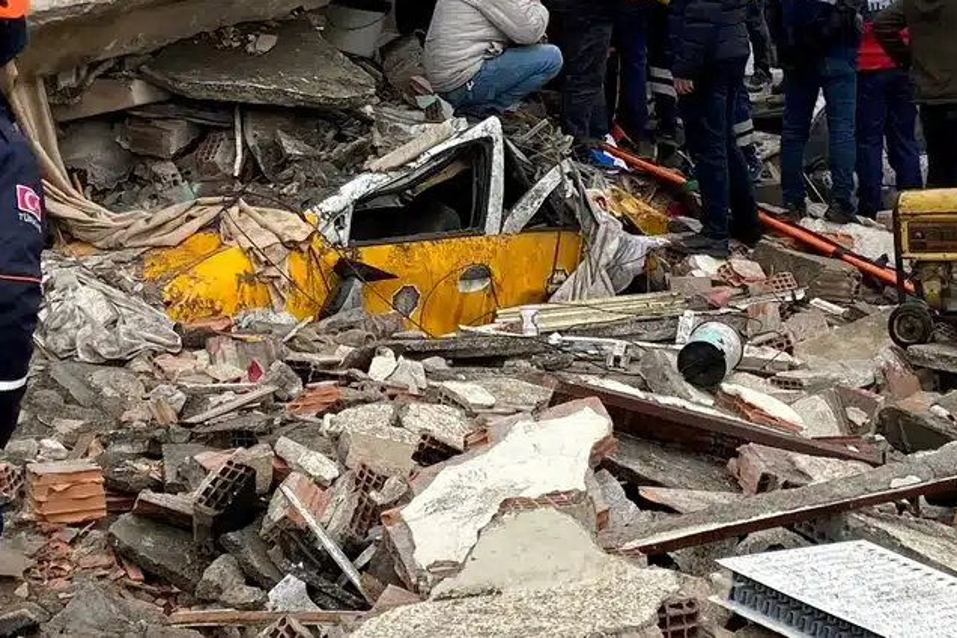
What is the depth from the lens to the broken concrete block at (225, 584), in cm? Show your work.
Edges: (195, 592), (264, 592)
Real span across the view: about 19.8 cm
Apparent span = 264 - 195 = 69 px
Focal length: about 1710 px
Distance = focal length * real span / apparent span = 1710 * 19.8 / 69 = 490.7 cm
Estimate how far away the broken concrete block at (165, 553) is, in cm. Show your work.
Edges: (110, 525), (203, 572)
Real span across the view: about 31.2 cm
Apparent span = sqrt((203 - 110)^2 + (572 - 525)^2) = 104 px
Distance = focal length * real span / apparent span = 1710 * 31.2 / 104 = 513.0 cm
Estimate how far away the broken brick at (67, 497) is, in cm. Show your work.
Edges: (27, 493), (106, 493)
Real span across the view: about 24.5 cm
Apparent span = 106 - 27 = 79 px
Distance = focal length * real span / apparent span = 1710 * 24.5 / 79 = 530.3 cm
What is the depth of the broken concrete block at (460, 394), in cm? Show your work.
Edges: (435, 382), (492, 410)
Real span across the view: about 23.4 cm
Apparent span = sqrt((492 - 435)^2 + (410 - 382)^2) = 64 px
Distance = focal length * real span / apparent span = 1710 * 23.4 / 64 = 625.2 cm
